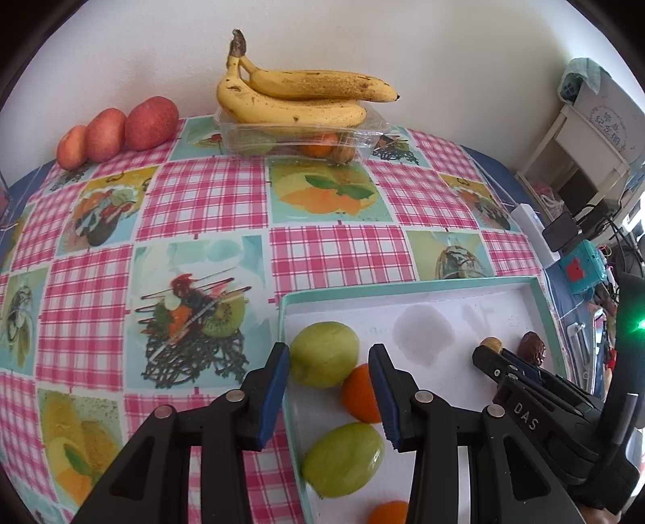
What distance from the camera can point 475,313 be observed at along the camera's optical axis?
0.207 meters

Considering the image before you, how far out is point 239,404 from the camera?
69 mm

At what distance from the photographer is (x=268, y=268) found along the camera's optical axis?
18.5 centimetres

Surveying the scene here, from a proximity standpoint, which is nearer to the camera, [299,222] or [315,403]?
[315,403]

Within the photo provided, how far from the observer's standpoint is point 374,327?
180 millimetres

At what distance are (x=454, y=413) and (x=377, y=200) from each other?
0.217 meters

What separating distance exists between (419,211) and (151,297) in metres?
0.266

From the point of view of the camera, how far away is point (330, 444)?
110 millimetres

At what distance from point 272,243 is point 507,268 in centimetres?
27.5

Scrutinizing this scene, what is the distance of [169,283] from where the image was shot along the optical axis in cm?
16.1

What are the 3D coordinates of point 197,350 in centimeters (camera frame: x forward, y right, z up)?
(14.7, -8.7, -4.5)

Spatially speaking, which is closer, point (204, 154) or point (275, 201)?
point (275, 201)

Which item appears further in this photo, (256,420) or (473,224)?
(473,224)

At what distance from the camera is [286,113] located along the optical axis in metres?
0.193

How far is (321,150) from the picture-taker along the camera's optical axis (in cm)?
24.8

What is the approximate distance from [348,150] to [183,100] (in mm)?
273

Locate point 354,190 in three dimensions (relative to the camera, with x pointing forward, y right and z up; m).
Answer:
(0.241, 0.029, 0.096)
